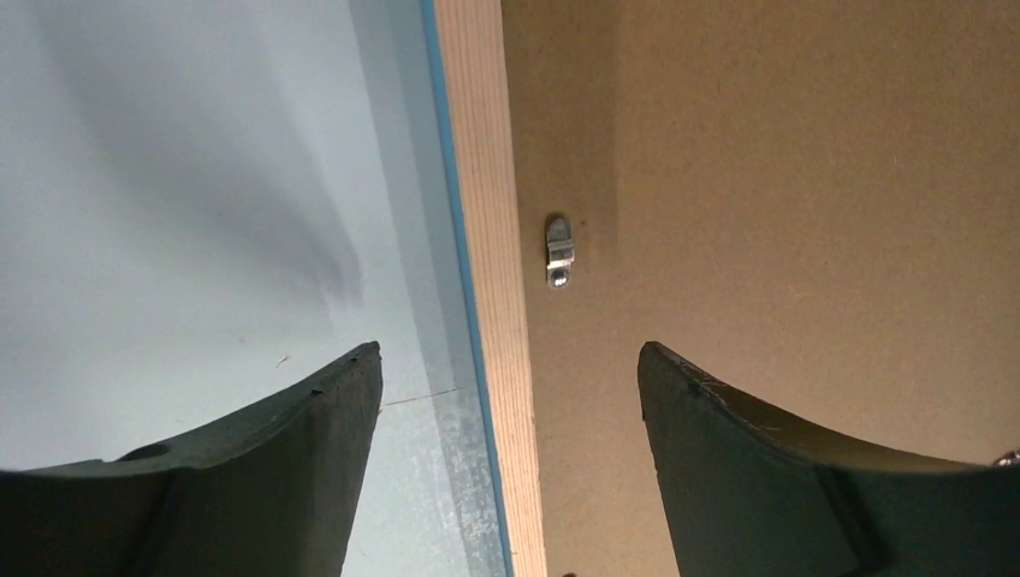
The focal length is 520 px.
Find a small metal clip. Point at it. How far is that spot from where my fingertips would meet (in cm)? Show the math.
Where the fingertips would meet: pixel (508, 355), depth ~ 14.9 cm
Small metal clip: pixel (557, 228), depth ~ 16.0 cm
Forward = object depth - fingertip depth = 16.0 - 14.9 = 1.1 cm
Right of the fingertips ~ 1.5 cm
Down from the fingertips ~ -3.8 cm
Total distance = sqrt(forward**2 + right**2 + down**2) = sqrt(1.1**2 + 1.5**2 + (-3.8)**2) = 4.2 cm
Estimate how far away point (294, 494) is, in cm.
8.9
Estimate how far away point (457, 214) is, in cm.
14.9
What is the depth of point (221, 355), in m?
0.15
